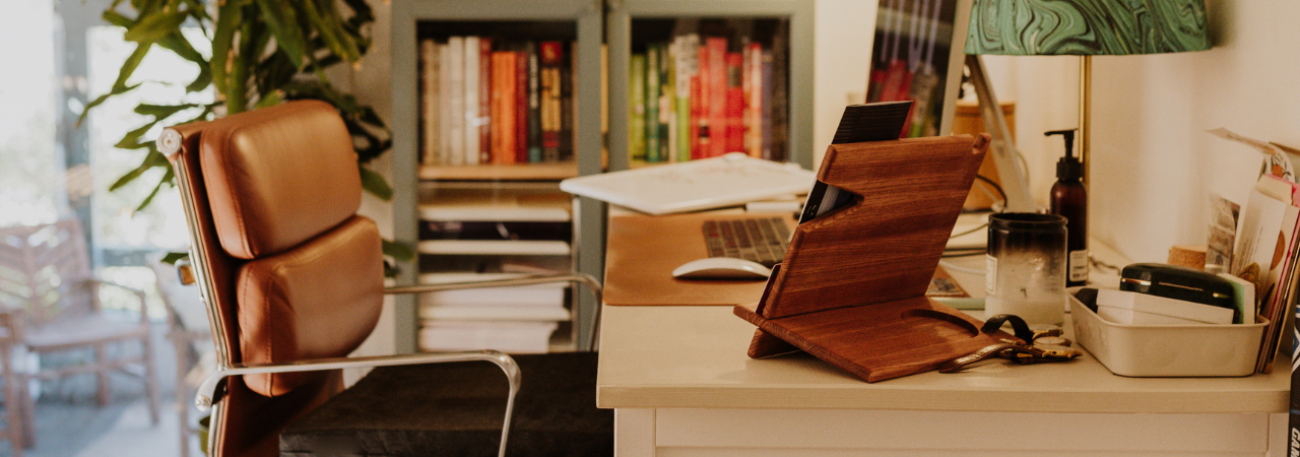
1. What's the distance to the wooden tablet stand near [875, 264] from the camera position in metres?
1.30
2. What's the distance to the leather desk mat near [667, 252] from the camera position in metres?
1.81
3. What's the distance to the soap dispenser bottle near [1071, 209] from the camera position in metres?
1.48
4. What's the distance to the white ceramic tray near [1169, 346] from the camera position in metres?
1.20
5. What's the distance to the book near [495, 247] from the camera position in metres?
2.70
6. What's the distance to the spot at [537, 208] from the camera position in metres?
2.71
7. If I'm looking through this camera, how far away is the spot at [218, 257] in metres?
1.54
8. In this picture, how far from the camera is the spot at [1042, 231] in metres?
1.34
